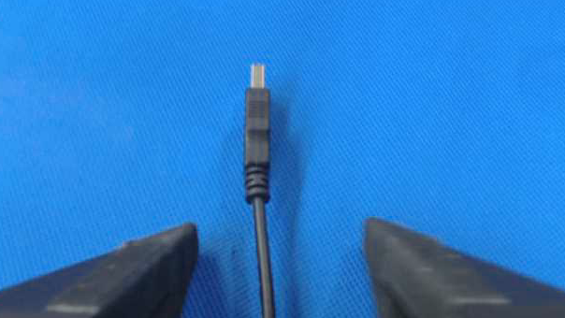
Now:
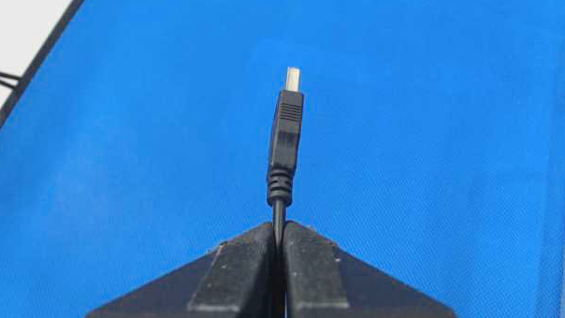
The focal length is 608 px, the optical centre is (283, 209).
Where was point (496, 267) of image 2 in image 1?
[551, 152]
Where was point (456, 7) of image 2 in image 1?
out of view
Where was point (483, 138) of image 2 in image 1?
[521, 2]
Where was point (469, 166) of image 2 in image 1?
[505, 34]
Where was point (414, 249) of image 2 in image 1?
[438, 133]
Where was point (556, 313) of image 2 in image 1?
out of view
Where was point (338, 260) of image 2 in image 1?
on the gripper
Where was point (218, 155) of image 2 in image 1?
[172, 28]
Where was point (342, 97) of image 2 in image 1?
out of view
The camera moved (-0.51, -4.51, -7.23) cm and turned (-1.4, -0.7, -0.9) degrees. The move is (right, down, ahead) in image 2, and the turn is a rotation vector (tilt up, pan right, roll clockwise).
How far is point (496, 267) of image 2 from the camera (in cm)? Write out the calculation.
Same point in image 1: (551, 152)
Lens distortion: small
With the camera's turn undone = (551, 152) rotated by (1.4, 0.7, 0.9) degrees = (562, 141)
Shift in y = 141 - 267 = -126 px
Pixels from centre = 141 - 209 = -68 px
Depth = (focal length * move down - pixels from centre * move ahead) / shift = (608 * (-4.51) - (-68) * (-7.23)) / (-126) = (-2742.08 - 491.64) / (-126) = -3233.72 / (-126) = 25.7 cm
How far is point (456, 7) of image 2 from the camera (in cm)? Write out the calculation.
Same point in image 1: out of view, so can't triangulate
Depth: about 32.7 cm
